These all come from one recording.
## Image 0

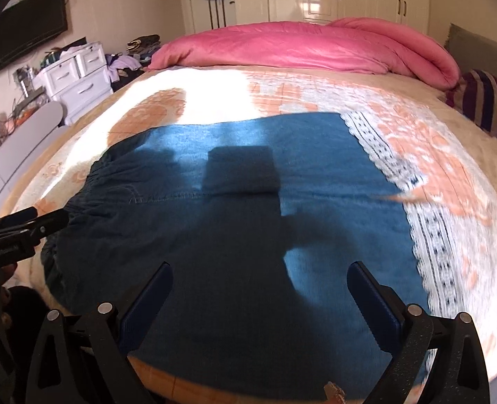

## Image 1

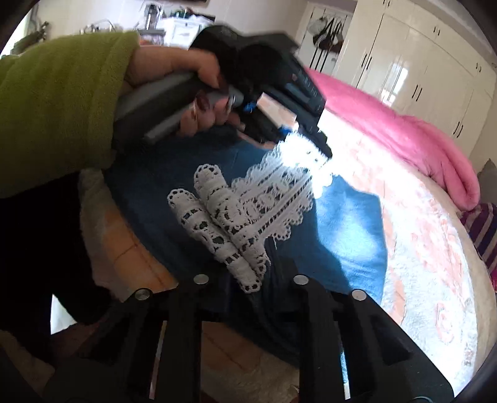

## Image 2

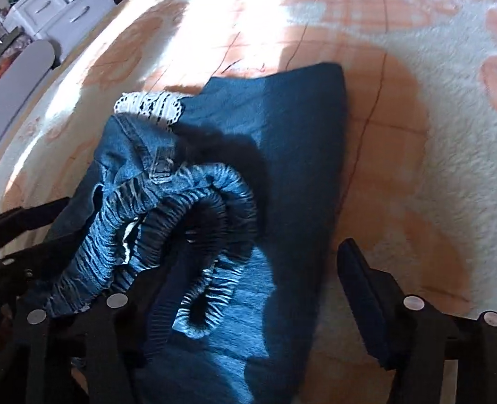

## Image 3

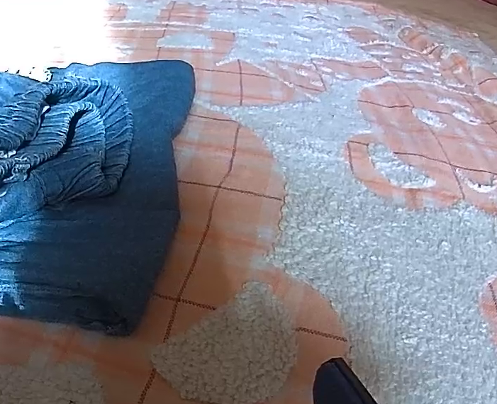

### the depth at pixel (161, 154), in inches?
9.2 in

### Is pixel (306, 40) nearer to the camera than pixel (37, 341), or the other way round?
Pixel (37, 341)

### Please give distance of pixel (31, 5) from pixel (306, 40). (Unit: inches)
16.5 in

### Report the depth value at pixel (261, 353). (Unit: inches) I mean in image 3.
6.4 in

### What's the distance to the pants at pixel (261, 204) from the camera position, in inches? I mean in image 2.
5.3 in

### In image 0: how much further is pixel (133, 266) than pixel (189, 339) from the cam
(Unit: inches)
1.7 in

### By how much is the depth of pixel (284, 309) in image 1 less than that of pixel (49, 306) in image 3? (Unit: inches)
3.5 in

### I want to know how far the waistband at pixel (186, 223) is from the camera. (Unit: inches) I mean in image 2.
4.8 in

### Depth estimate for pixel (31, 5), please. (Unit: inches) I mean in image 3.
22.2 in

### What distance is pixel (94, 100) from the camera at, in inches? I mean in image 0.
45.5 in

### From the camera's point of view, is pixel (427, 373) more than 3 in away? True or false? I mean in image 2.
False

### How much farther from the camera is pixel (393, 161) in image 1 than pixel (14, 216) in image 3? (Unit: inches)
14.2 in

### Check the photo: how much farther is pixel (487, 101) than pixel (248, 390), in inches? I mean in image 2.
0.9 in

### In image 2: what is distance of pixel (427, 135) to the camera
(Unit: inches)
5.4 in

